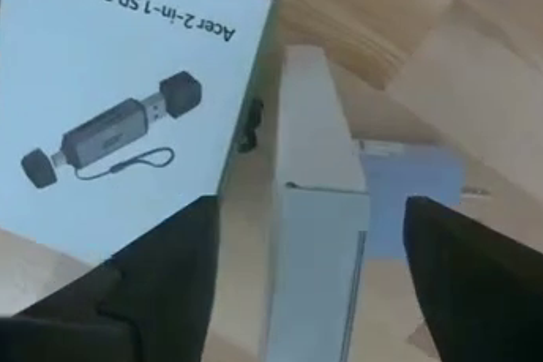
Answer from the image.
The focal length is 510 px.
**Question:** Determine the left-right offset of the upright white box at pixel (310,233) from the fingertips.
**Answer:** 0.1 inches to the left

